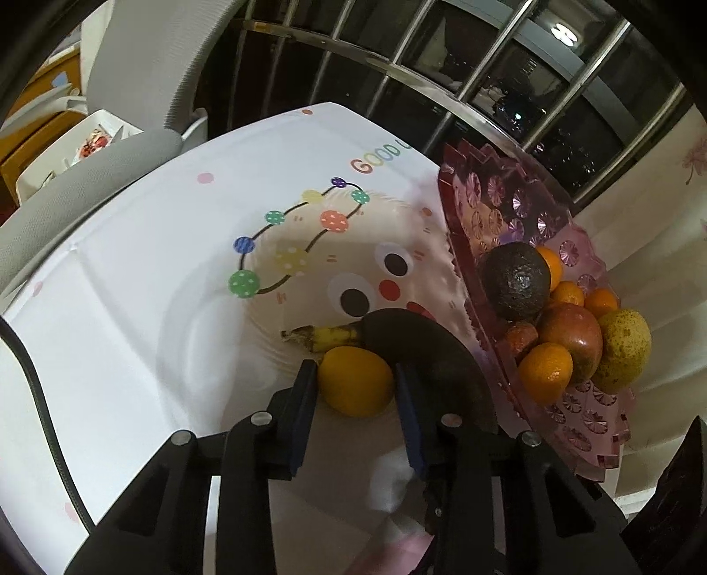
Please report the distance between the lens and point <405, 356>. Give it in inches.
4.9 inches.
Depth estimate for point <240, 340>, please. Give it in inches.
5.0 inches.
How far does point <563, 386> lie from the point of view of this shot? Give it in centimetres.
12.4 centimetres.
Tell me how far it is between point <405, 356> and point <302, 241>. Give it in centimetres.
9.4 centimetres.
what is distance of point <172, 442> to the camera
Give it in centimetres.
6.1 centimetres.
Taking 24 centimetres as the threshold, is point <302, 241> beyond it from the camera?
No.
